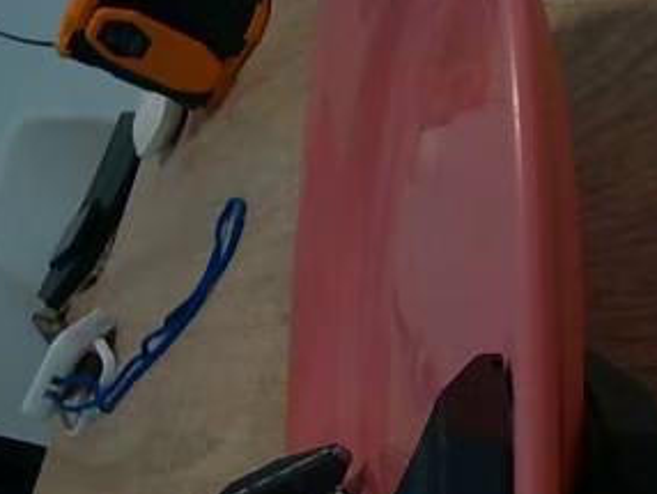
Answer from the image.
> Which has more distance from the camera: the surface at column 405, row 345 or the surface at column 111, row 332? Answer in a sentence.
The surface at column 111, row 332, it's more distant.
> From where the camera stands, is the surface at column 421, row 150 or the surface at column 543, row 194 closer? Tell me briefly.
Going with the surface at column 543, row 194.
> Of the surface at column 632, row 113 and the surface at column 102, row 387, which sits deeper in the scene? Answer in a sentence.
The surface at column 102, row 387 is further.
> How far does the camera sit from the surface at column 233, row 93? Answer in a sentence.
It's about 48.6 centimeters away.
